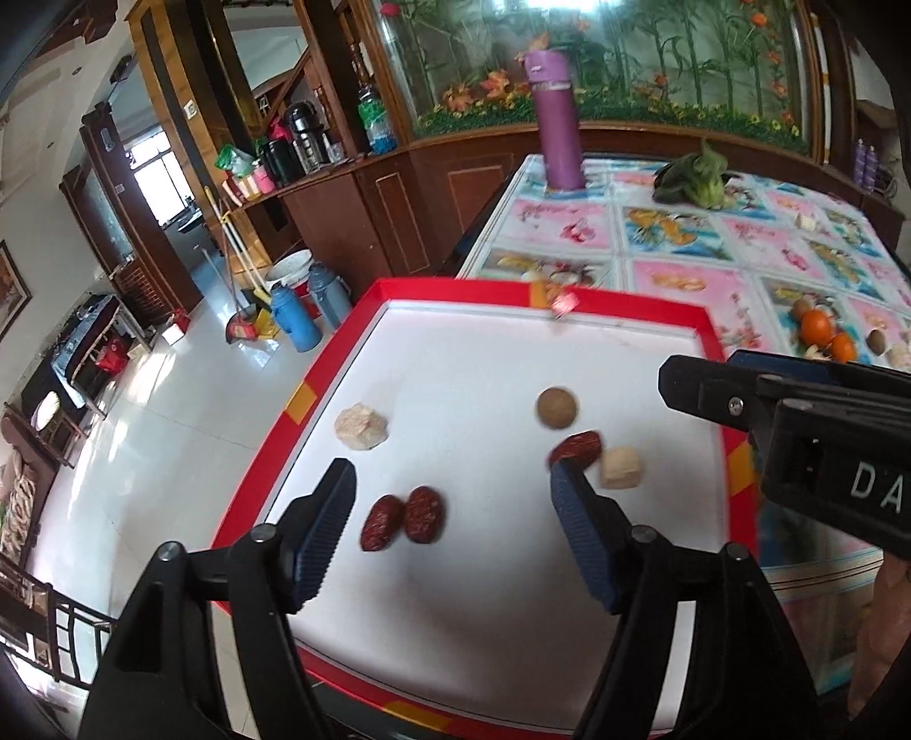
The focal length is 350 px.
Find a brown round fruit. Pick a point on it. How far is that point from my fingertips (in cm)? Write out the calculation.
Where the fingertips would meet: at (451, 466), depth ~ 13.1 cm
Brown round fruit: at (555, 407), depth ~ 17.9 cm
Ahead = object depth - fingertip depth = 17.9 - 13.1 = 4.8 cm
Right of the fingertips ~ 5.5 cm
Down from the fingertips ~ -1.8 cm
Total distance = sqrt(ahead**2 + right**2 + down**2) = sqrt(4.8**2 + 5.5**2 + (-1.8)**2) = 7.5 cm
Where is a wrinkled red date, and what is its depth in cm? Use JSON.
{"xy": [387, 515], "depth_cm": 15.8}
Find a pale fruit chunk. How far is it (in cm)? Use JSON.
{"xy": [358, 425], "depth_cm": 19.3}
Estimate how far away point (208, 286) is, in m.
2.934
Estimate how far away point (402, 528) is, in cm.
16.6
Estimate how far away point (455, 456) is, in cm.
19.0
